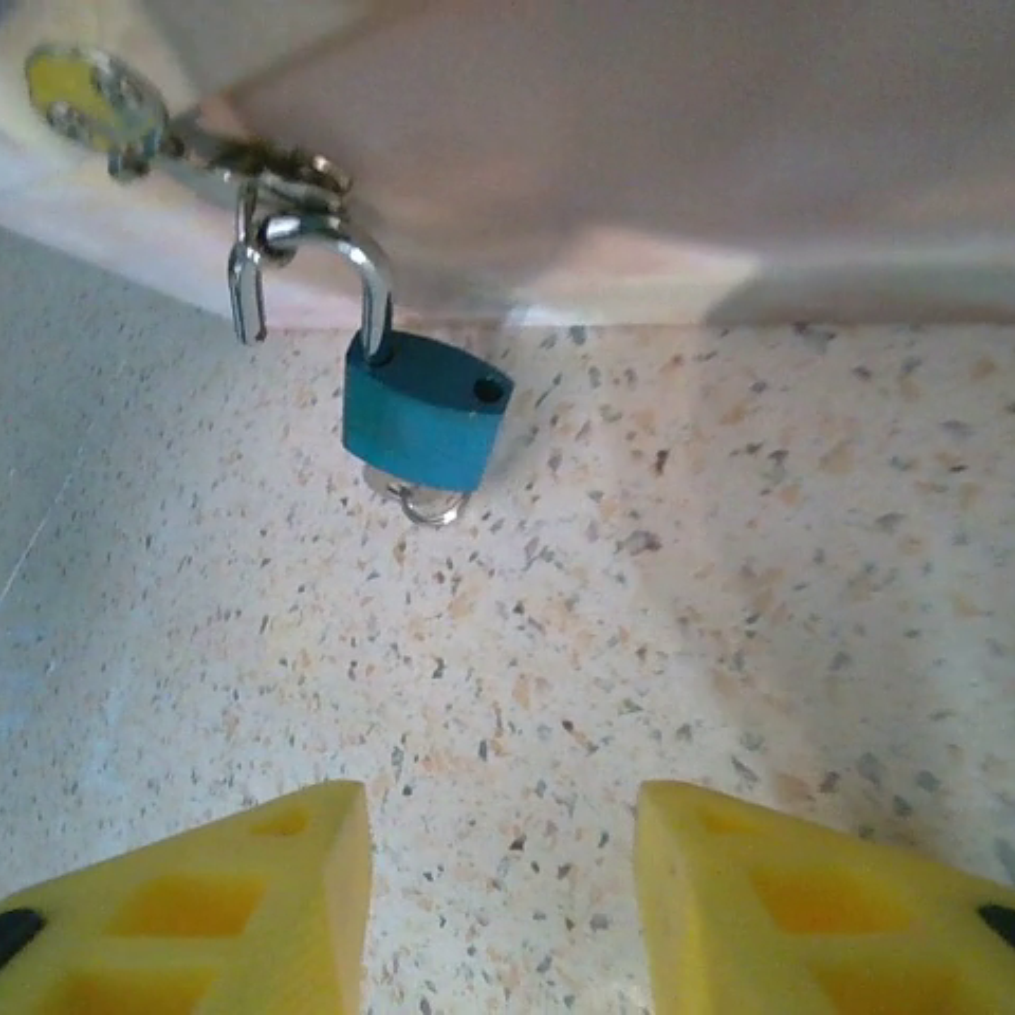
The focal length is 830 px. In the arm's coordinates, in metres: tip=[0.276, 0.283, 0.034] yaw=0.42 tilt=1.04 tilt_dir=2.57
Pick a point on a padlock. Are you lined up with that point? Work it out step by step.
Padlock: pixel (423, 413)
Where the gripper would land if lowered vertically: (630, 820)
Offset right in the image ≈ -0.014 m
Offset up in the image ≈ 0.057 m
Image right, in the arm's axes = (cos(yaw), sin(yaw)) = (cos(0.42), sin(0.42)) = (0.913, 0.408)
Image up, in the arm's axes = (-sin(yaw), cos(yaw)) = (-0.408, 0.913)
Move = offset right × image right + offset up × image up = -0.014 × (0.913, 0.408) + 0.057 × (-0.408, 0.913) = (-0.036, 0.046) m
Target = tip + move = (0.276, 0.283) + (-0.036, 0.046) = (0.240, 0.329) m
Distance to move = √((-0.036)² + 0.046²) = 0.058 m
Lined up (within 0.02 m)? 0.058 ≥ 0.02, so no
